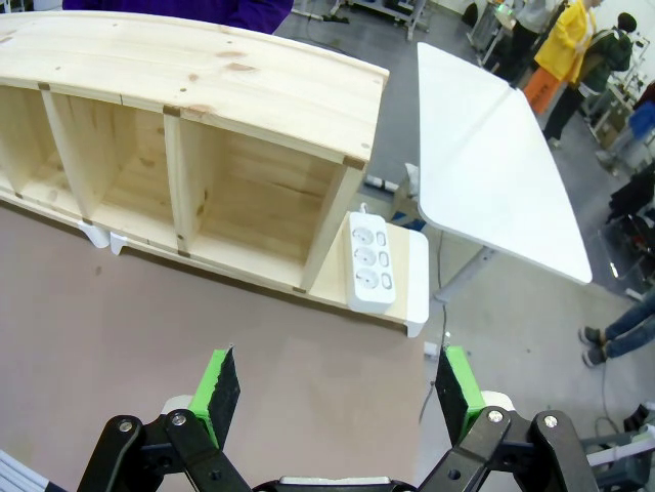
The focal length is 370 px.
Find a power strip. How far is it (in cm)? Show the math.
Pixel: (370, 259)
Endpoints: (346, 262), (391, 261)
Span in pixels = √((391 - 346)² + (262 - 261)²) = 45 px
True span ≈ 7.5 cm
Depth = focal length × true span / span in pixels = 370 × 7.5 / 45 = 61.7 cm
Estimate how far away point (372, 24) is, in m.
4.01
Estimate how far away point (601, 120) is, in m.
4.10
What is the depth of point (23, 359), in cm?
43.1
